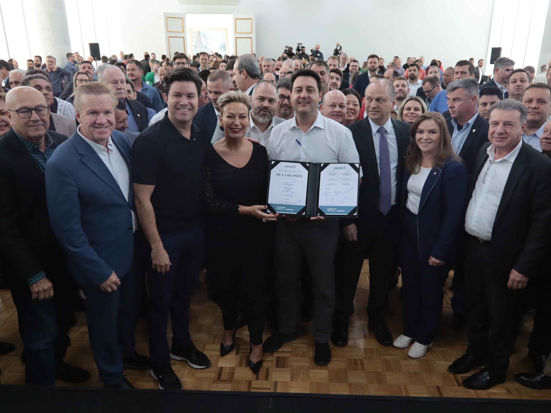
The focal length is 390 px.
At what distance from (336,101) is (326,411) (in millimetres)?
2395

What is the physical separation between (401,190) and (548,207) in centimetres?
86

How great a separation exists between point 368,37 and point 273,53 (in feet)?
14.8

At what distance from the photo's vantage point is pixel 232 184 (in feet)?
7.53

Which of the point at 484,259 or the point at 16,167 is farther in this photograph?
the point at 484,259

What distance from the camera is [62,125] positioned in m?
3.26

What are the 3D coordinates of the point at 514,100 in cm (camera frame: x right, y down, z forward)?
(141, -63, 228)

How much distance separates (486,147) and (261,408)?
2136 millimetres

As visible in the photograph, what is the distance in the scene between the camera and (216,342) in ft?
9.59

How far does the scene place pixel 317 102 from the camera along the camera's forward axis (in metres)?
2.40

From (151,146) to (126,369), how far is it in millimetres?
1549

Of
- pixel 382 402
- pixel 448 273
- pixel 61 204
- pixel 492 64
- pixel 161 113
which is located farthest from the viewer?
pixel 492 64

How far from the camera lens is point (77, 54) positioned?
40.3ft

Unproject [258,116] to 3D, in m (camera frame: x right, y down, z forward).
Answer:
(-0.12, -0.64, 2.79)

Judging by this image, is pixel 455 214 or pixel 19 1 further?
pixel 19 1

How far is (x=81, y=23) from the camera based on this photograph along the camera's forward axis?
685 inches

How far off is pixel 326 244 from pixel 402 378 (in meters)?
1.02

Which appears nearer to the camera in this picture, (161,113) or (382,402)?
(382,402)

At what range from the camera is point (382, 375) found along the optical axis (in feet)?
8.41

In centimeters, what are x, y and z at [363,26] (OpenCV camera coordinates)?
(408, -835, 1807)

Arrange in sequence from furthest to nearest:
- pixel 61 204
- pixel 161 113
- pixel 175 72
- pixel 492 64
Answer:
1. pixel 492 64
2. pixel 161 113
3. pixel 175 72
4. pixel 61 204

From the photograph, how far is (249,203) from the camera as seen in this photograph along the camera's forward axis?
7.71ft

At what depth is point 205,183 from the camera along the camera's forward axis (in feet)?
7.55
